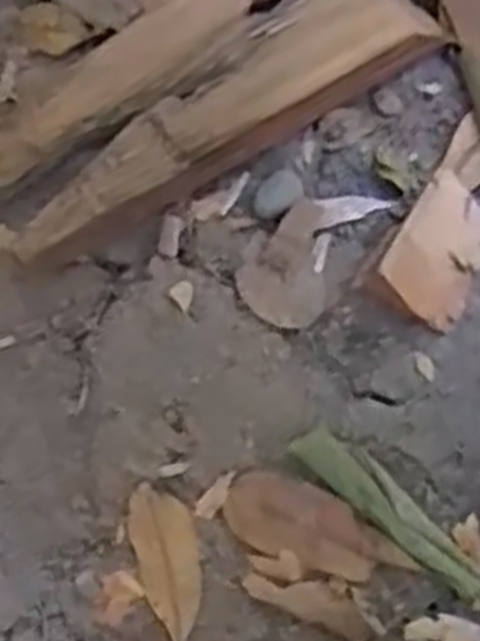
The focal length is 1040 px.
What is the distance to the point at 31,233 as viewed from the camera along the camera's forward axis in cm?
64.7

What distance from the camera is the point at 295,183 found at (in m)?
0.707

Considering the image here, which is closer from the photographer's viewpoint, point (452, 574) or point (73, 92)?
point (452, 574)

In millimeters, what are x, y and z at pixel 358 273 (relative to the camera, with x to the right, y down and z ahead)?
(78, -30, 697)

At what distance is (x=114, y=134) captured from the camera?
0.689m

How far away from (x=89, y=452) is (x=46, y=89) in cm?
25.3

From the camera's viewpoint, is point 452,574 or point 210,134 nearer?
point 452,574

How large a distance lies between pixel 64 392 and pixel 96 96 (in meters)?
0.205

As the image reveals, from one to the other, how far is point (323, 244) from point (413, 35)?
152 millimetres

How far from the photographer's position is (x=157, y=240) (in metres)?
0.690

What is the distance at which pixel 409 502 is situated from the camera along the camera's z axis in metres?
0.623

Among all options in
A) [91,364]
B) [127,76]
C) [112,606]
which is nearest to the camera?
[112,606]

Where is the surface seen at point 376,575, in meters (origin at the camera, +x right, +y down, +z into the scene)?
(0.080, 0.149, 0.606)

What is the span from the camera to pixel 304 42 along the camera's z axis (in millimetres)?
721

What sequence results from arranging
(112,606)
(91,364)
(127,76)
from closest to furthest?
(112,606) → (91,364) → (127,76)

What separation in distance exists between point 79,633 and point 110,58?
38.5cm

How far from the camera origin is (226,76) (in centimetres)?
70.9

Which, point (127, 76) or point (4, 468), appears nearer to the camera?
point (4, 468)

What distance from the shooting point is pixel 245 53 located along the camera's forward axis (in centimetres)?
71.6

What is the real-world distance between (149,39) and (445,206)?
0.233 metres

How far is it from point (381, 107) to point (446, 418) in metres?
0.232

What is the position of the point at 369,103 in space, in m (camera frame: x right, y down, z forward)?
(0.090, -0.151, 0.753)

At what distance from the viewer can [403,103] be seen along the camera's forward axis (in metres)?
0.757
